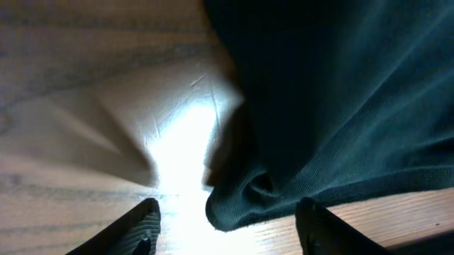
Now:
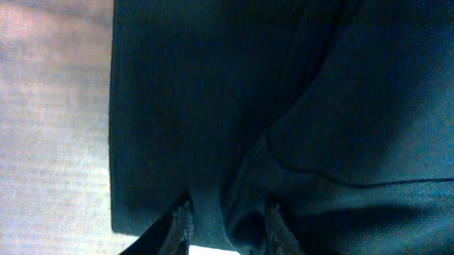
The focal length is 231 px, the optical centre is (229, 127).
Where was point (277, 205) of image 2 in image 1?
on the gripper
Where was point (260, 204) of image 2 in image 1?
moved
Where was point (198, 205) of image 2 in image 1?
moved
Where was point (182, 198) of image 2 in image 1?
on the gripper
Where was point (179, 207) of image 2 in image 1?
on the gripper
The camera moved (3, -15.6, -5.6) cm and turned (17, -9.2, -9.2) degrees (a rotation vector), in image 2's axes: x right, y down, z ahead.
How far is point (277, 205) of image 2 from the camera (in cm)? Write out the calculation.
Match in image 1: it moves with the camera, so can't triangulate
Depth: about 8.5 cm
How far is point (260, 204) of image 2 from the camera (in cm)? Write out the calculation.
Match in image 1: it moved, so can't triangulate
Depth: about 8.4 cm
